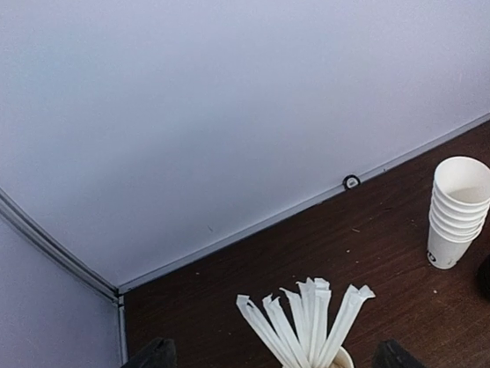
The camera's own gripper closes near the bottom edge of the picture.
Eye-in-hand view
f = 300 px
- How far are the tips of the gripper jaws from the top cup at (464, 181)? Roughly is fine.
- 0.41 metres
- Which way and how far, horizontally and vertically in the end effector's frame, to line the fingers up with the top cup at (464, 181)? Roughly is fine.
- 0.28 metres right, 0.04 metres down
